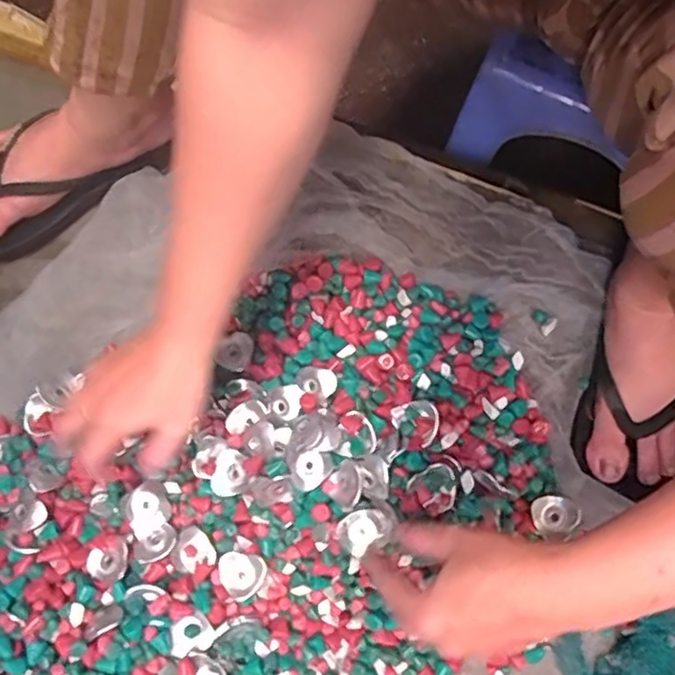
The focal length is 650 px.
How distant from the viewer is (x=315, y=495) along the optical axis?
503 millimetres

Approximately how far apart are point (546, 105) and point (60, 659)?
0.593m

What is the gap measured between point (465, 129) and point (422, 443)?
1.022 ft

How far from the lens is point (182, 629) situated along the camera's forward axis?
49.6 cm

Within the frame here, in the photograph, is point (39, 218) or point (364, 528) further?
point (39, 218)

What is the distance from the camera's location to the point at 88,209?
608mm

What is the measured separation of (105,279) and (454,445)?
316 millimetres

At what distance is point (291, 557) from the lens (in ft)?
1.714

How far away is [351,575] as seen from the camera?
1.685ft

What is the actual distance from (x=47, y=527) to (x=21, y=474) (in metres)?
0.054

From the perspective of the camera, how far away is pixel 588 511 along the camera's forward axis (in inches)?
19.55

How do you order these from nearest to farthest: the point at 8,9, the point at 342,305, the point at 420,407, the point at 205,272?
the point at 205,272 → the point at 420,407 → the point at 342,305 → the point at 8,9

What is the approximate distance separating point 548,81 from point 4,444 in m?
0.548

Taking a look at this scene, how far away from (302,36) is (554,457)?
0.368 meters

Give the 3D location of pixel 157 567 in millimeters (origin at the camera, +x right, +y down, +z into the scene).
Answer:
(-142, 182, 515)

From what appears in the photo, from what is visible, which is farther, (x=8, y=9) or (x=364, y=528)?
(x=8, y=9)

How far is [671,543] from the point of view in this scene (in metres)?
0.320

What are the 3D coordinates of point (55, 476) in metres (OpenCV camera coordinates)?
(-0.236, 0.116, 0.546)

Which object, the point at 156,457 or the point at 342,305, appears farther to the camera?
the point at 342,305

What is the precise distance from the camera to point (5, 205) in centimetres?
57.1

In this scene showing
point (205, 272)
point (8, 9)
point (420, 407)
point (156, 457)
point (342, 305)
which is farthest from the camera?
point (8, 9)

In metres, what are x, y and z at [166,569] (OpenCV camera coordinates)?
(-0.135, 0.183, 0.514)

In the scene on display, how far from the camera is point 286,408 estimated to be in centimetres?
52.4
